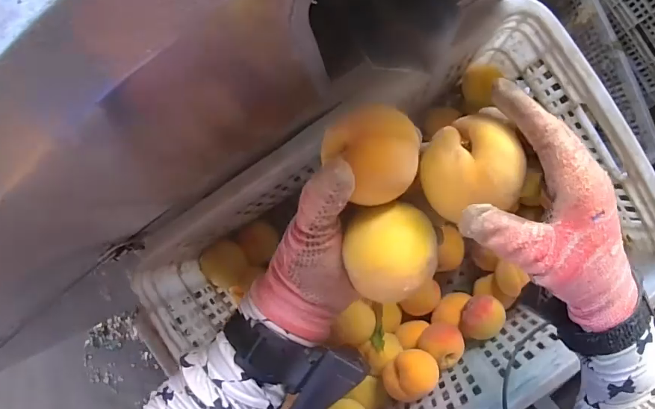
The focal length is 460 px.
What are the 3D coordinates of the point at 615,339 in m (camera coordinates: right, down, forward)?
(0.186, 0.092, 0.248)

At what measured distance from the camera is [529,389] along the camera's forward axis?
402mm

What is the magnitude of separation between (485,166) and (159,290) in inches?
14.99

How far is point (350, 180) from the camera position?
0.255 m

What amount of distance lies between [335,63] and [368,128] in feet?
0.330

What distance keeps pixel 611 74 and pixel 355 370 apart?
1113 millimetres

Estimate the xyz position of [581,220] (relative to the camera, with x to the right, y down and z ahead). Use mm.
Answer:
(145, 11, 236)

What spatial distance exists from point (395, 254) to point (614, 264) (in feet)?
0.451

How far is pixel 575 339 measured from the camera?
10.84 inches

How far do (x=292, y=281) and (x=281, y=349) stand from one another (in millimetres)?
52

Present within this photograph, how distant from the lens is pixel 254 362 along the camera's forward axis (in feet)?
0.988

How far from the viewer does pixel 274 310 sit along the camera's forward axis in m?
0.304

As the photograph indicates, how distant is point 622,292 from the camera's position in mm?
246

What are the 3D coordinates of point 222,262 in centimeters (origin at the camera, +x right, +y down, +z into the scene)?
(-14.2, 7.9, 61.0)

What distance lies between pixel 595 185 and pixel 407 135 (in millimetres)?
117

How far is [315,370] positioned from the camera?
31.2cm

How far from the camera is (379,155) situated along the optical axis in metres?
0.259

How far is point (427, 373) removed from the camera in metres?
0.528
